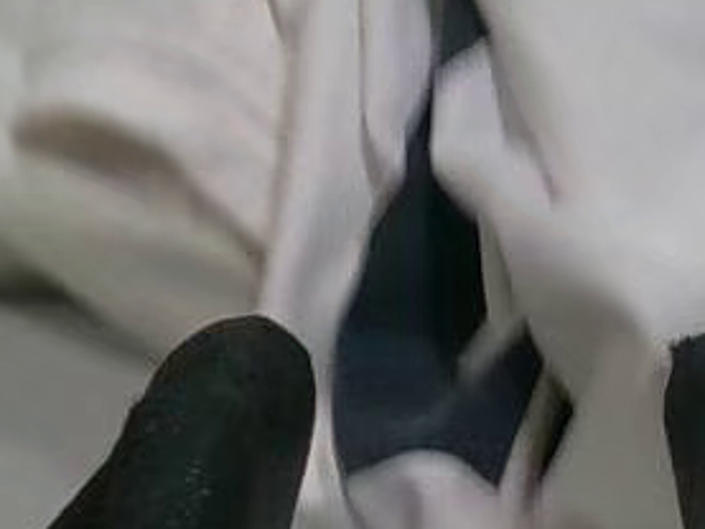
The depth of the point at column 377, row 453 is 13.8 cm.
A straight line from the point at column 540, row 515 to the point at column 451, row 133 would be 6.4 cm long.
Of the point at column 540, row 515 and the point at column 31, row 253, the one farther from the camera is the point at column 31, row 253.
The z-distance from the camera to the point at column 512, row 403 is 13.5 cm.
The point at column 451, row 133 lies at roughly 16.0 cm from the camera.
The range from the camera to the point at column 273, row 108 is 19.2 cm.
